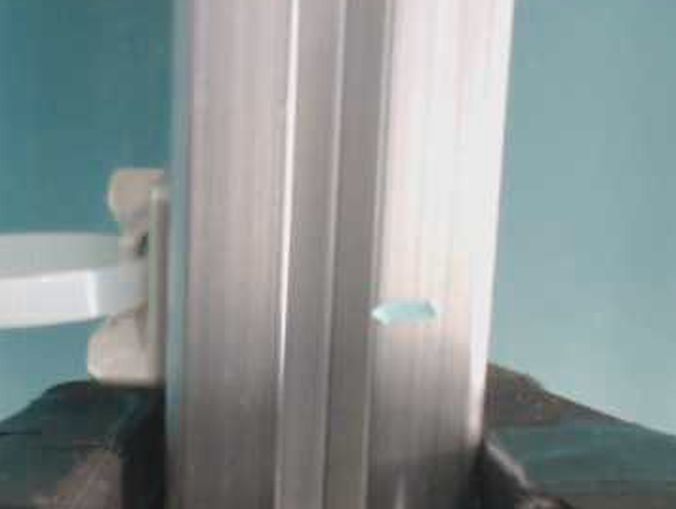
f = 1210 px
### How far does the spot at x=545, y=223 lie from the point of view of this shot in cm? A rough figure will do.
29

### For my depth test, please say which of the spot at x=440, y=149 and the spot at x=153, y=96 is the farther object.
spot at x=153, y=96

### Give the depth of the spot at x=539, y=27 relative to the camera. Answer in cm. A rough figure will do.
28

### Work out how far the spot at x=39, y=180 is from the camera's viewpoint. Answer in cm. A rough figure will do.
28

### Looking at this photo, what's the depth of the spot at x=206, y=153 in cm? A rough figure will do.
11

